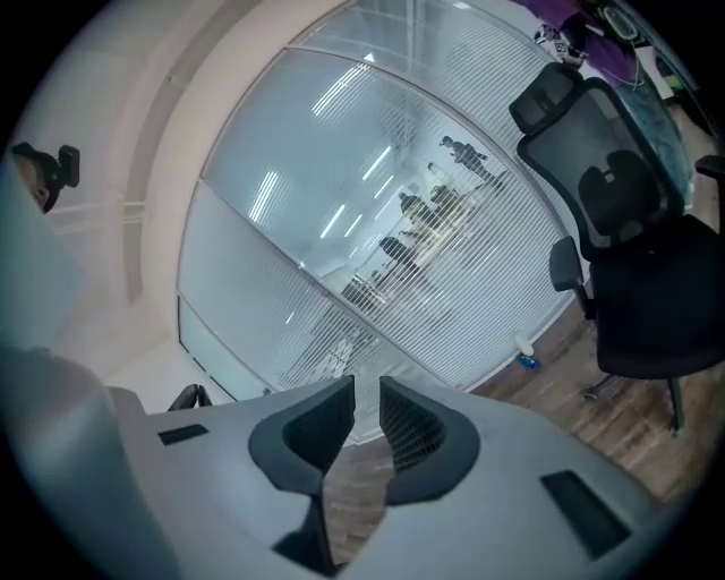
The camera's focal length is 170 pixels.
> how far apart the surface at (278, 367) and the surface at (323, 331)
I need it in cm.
Just about 51.5 centimeters.
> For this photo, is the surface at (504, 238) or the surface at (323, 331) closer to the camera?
Should be the surface at (504, 238).
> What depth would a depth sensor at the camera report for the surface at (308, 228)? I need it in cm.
It's about 75.7 centimeters away.
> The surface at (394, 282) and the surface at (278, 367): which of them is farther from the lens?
The surface at (278, 367) is more distant.
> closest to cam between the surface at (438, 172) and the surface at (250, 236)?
That's the surface at (438, 172).
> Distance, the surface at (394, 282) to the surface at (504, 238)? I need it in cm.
Somewhere around 53.1 centimeters.
